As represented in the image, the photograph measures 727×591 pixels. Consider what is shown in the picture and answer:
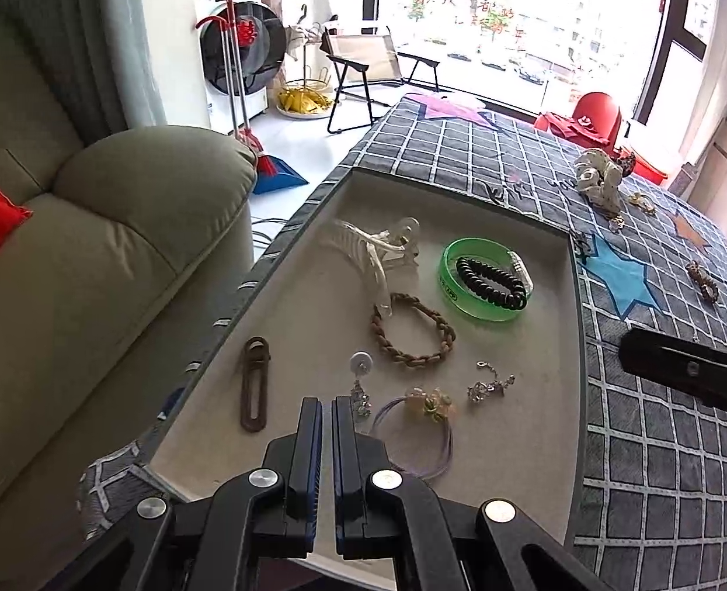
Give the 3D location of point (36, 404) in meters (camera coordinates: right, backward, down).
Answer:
(-0.409, -0.298, 0.133)

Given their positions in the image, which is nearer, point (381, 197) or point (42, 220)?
point (381, 197)

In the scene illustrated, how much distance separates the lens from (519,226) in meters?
0.300

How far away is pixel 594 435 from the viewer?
0.200 metres

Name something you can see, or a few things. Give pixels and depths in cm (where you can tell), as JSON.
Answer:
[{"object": "green bangle", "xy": [453, 272]}, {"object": "braided bracelet", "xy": [413, 334]}, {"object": "sofa", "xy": [32, 296], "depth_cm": 33.6}, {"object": "black coil tie", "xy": [491, 280]}, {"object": "brown slide clip", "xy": [255, 383], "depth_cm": 20.3}, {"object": "dangling earring", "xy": [359, 370], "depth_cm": 19.3}]

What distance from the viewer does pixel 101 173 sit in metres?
0.494

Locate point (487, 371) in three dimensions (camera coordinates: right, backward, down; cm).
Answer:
(8.2, -22.5, 4.9)

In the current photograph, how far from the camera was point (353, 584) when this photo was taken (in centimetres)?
11.5

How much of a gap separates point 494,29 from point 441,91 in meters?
0.559

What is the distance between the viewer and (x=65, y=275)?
1.181 ft

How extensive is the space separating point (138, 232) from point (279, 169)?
39.43 inches

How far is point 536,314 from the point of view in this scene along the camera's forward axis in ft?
0.861

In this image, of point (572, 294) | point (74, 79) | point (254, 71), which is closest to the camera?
point (572, 294)

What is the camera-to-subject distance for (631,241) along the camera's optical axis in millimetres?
364

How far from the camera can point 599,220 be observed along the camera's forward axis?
0.387 metres

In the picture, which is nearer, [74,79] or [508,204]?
[508,204]

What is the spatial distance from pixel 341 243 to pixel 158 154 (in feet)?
1.381

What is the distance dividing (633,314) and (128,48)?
3.277 feet
